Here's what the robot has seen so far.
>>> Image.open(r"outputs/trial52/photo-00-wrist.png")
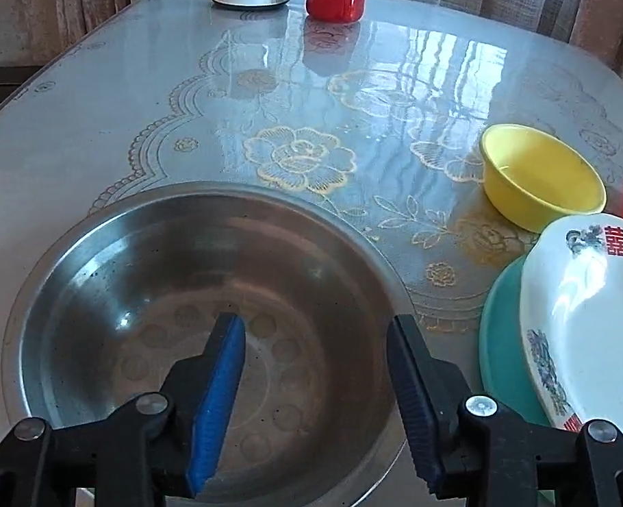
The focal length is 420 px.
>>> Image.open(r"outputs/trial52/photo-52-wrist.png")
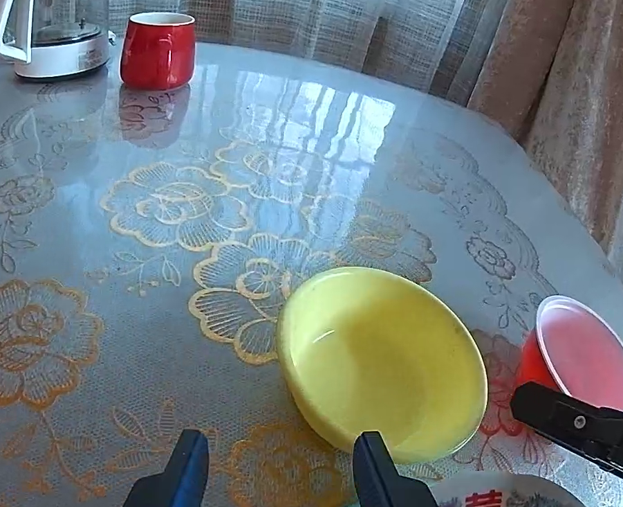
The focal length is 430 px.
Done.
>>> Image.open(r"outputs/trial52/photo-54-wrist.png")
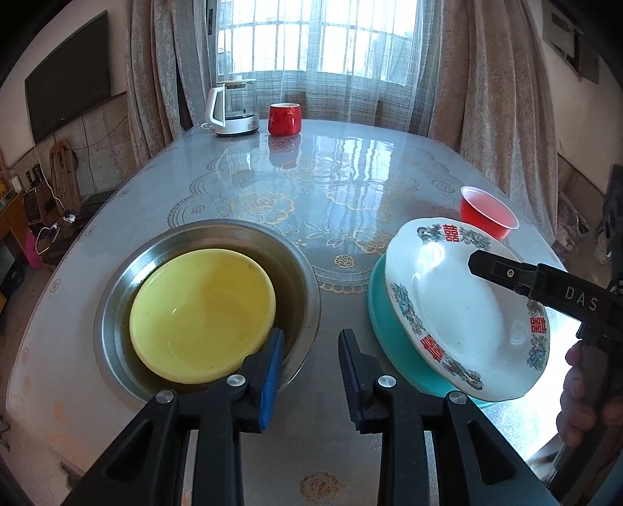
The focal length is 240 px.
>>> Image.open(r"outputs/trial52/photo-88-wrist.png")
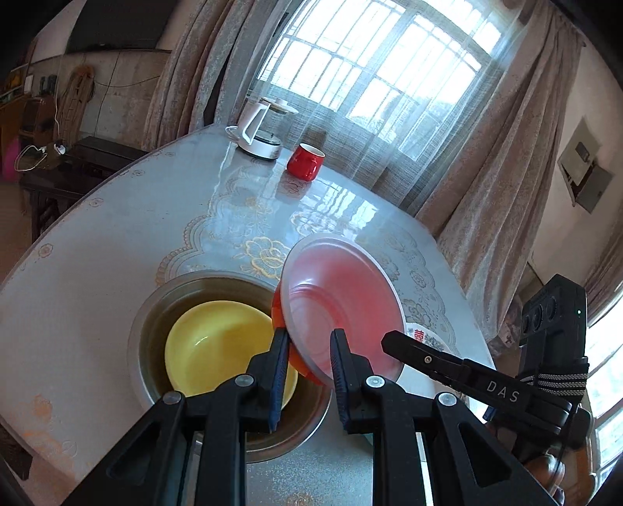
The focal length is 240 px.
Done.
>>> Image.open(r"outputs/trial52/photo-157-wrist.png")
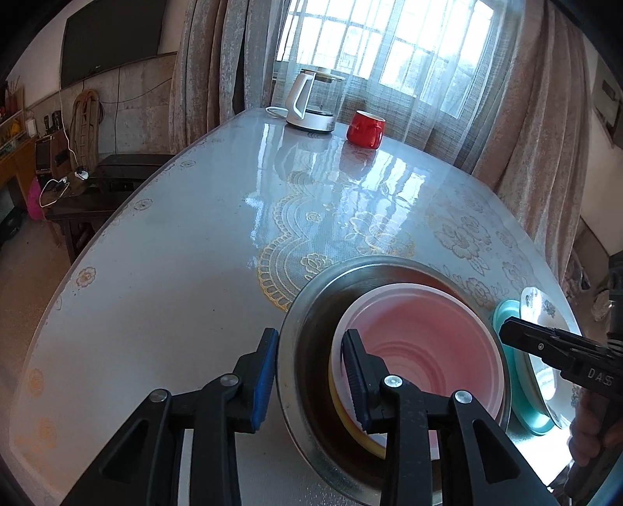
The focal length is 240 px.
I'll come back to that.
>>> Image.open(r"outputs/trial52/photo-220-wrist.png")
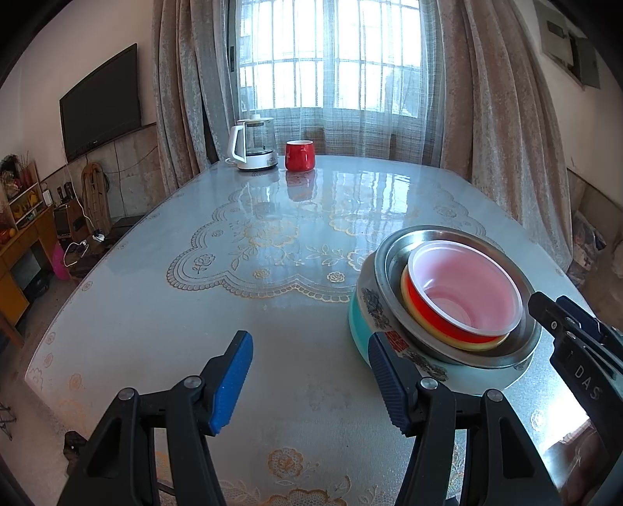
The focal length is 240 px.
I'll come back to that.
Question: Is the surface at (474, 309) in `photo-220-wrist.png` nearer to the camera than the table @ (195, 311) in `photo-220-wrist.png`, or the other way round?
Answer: The nearer one is the surface at (474, 309) in `photo-220-wrist.png`.

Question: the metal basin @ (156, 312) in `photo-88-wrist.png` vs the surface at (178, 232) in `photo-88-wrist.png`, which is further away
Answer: The surface at (178, 232) in `photo-88-wrist.png` is further away.

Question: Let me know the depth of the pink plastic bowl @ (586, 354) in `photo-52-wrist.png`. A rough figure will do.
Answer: Its depth is about 274 mm.

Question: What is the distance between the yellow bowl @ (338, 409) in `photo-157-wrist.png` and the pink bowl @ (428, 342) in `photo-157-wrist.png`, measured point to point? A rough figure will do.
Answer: My estimate is 98 mm.

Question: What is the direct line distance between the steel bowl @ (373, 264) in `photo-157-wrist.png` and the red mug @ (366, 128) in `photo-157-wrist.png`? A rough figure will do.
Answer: roughly 478 mm

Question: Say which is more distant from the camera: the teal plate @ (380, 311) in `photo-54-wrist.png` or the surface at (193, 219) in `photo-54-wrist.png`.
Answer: It's the surface at (193, 219) in `photo-54-wrist.png`.

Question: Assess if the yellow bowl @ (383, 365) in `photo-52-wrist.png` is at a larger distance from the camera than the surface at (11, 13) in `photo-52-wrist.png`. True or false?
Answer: false

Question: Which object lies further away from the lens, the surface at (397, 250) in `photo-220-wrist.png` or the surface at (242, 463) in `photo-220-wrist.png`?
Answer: The surface at (397, 250) in `photo-220-wrist.png` is further.

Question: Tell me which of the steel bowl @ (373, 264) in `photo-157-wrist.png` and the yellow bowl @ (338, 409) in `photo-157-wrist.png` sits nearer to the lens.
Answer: The yellow bowl is nearer.

